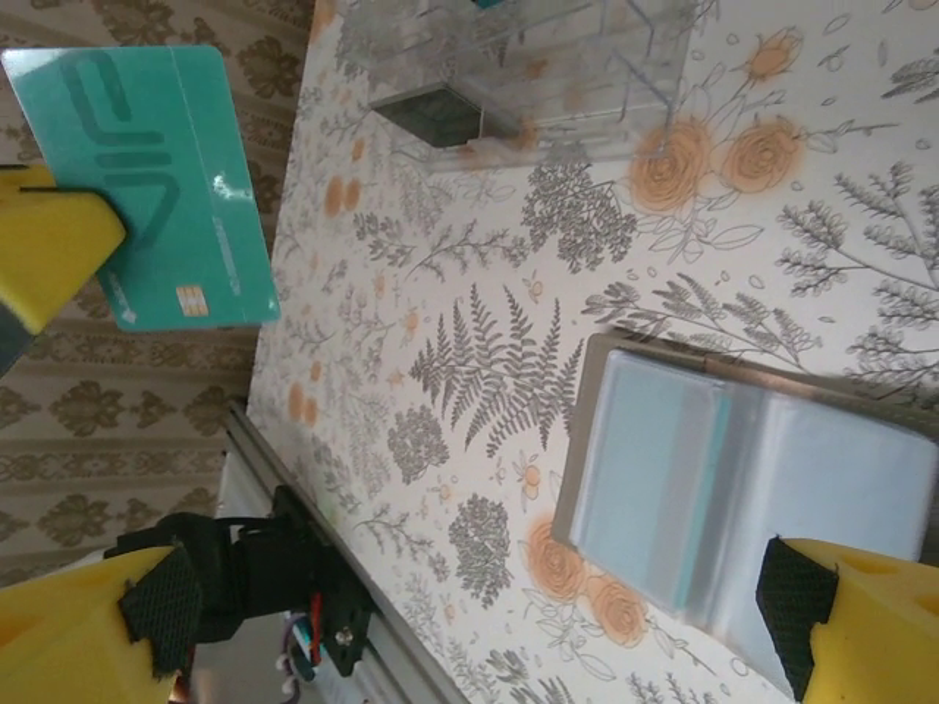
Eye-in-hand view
Operator: Gripper's leading side when heading for the green card at x=162, y=182, camera view: left or right?
Robot: left
Operator: If someone accidentally deleted half the image and the green card at x=162, y=182 vanished, which half went, right or left?
Robot: left
